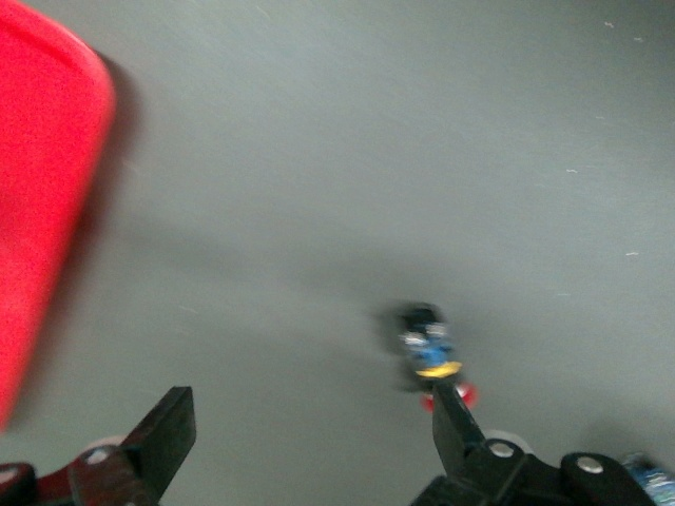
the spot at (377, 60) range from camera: 27.7 centimetres.
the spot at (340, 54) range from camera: 27.6 centimetres.
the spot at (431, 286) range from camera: 32.1 centimetres.
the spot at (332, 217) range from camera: 30.6 centimetres.
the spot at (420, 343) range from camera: 29.8 centimetres.
